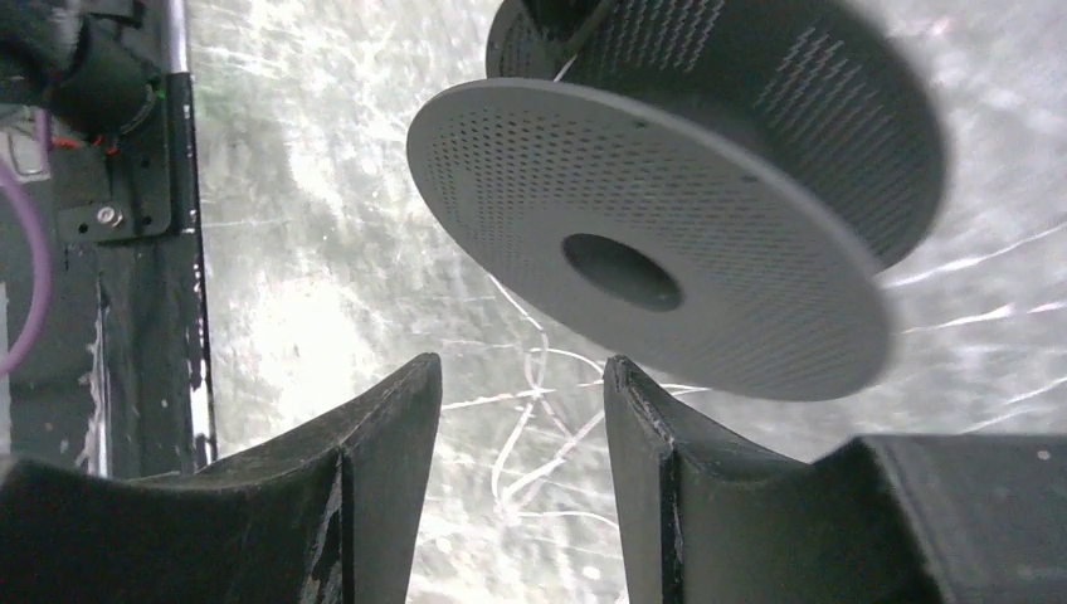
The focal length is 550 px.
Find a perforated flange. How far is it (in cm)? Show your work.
Location: (664, 244)
Opposite edges: (411, 129), (888, 340)
Size in pixels = sqrt((888 - 411)**2 + (340 - 129)**2) = 522 px
Actual size ~ 17.0 cm
Distance = focal length * actual size / size in pixels = 550 * 17.0 / 522 = 17.9 cm
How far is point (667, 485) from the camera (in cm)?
7.3
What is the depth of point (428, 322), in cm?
36.3
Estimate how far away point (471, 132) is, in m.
0.177
